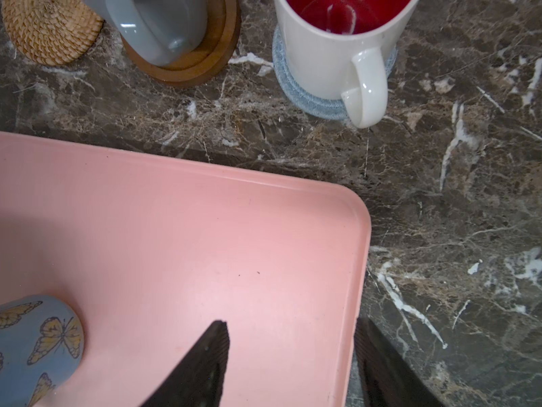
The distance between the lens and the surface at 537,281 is 0.169 metres.
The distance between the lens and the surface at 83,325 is 0.241 metres.
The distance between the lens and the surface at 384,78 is 0.124 metres.
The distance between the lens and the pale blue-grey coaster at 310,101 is 0.194 metres.
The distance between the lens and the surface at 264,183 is 0.204 metres.
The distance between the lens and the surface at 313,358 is 0.201 metres.
